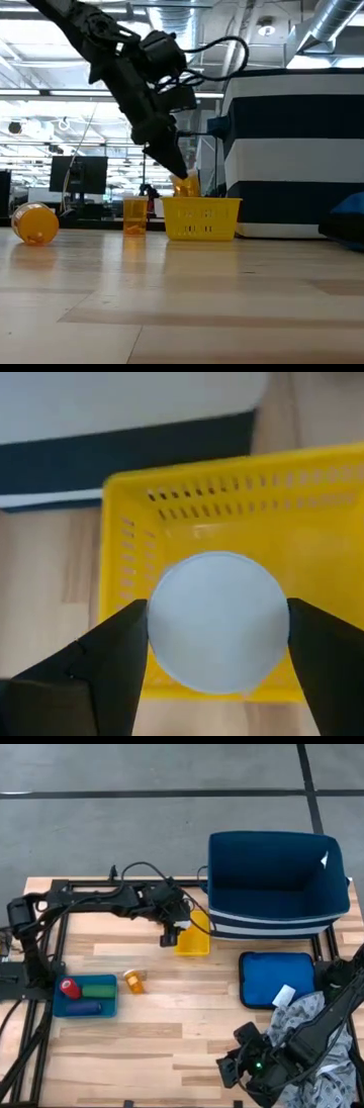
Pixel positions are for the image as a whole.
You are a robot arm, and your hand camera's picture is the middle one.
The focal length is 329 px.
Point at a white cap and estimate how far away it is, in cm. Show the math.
Location: (217, 623)
Edge pixels: (217, 551), (217, 694)
Size in pixels = 694 - 551 = 143 px
True size: about 4.5 cm
Depth = focal length * true size / size in pixels = 329 * 4.5 / 143 = 10.4 cm
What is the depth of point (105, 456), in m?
0.177
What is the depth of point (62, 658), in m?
0.066
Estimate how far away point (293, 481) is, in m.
0.180
